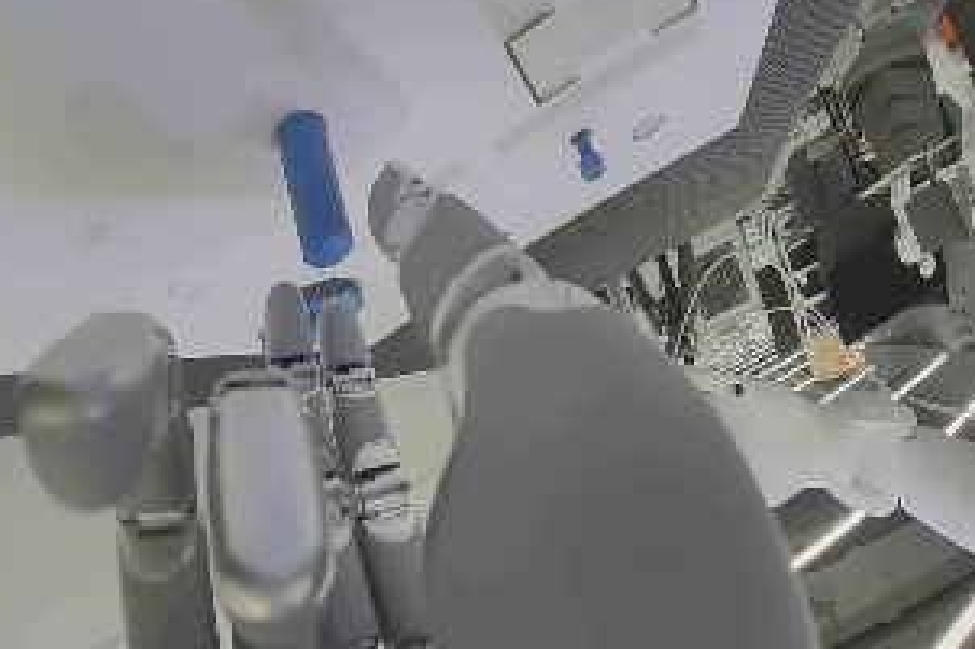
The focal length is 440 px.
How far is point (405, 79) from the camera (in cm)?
13.8
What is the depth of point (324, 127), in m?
0.131
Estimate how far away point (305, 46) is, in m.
0.108
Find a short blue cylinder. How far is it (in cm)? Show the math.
Position in the image: (324, 230)
Edges: (295, 113), (332, 264)
Apparent span = sqrt((332 - 295)^2 + (264 - 113)^2) = 155 px
Real span: about 4.5 cm
Depth = focal length * real span / apparent span = 440 * 4.5 / 155 = 12.8 cm
